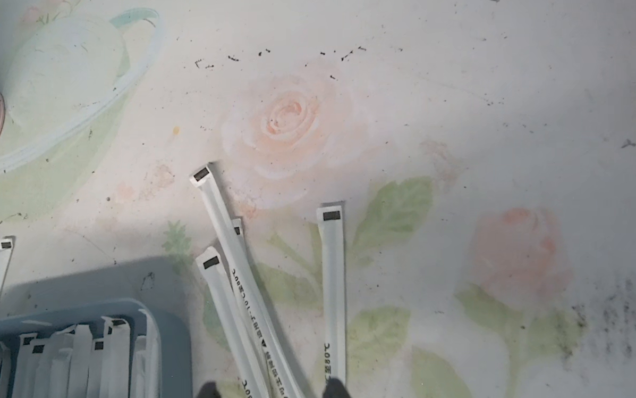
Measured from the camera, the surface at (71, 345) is 227 millimeters away.
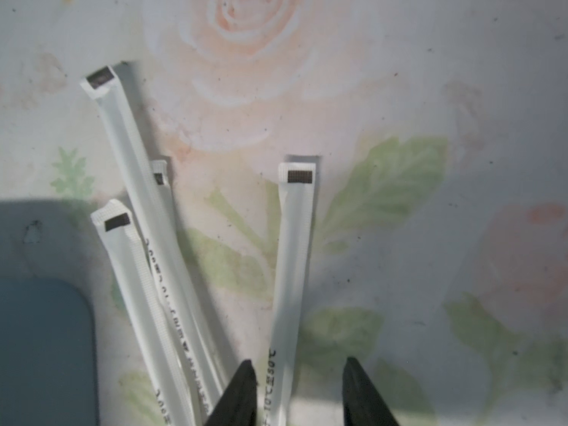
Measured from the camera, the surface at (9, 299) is 106 millimeters away.
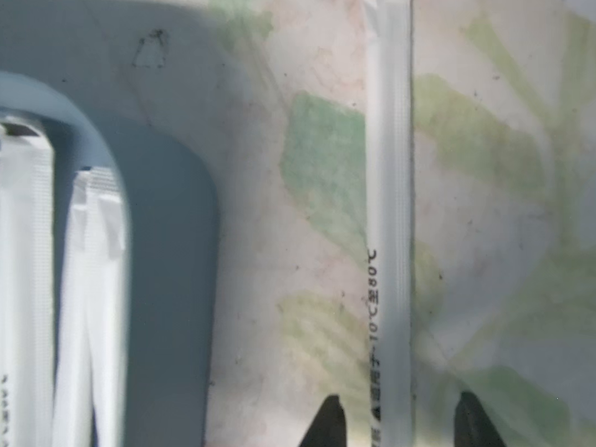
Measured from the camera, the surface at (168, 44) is 120 millimeters away.
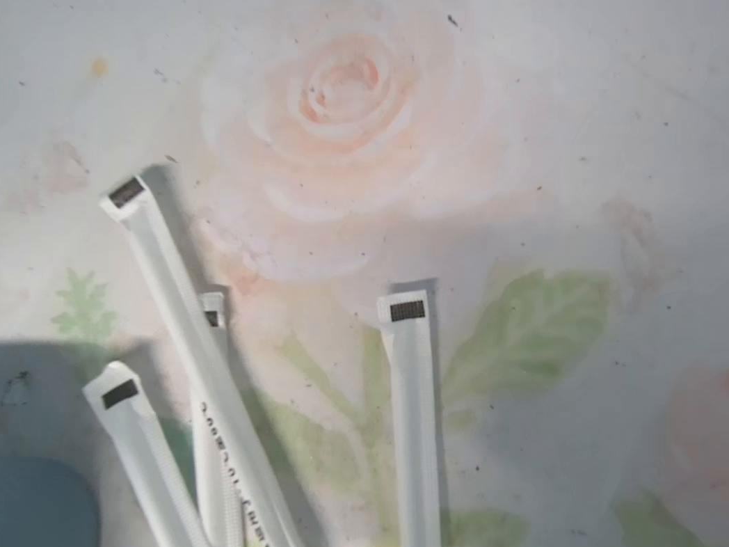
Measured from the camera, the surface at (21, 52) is 182 millimeters away.
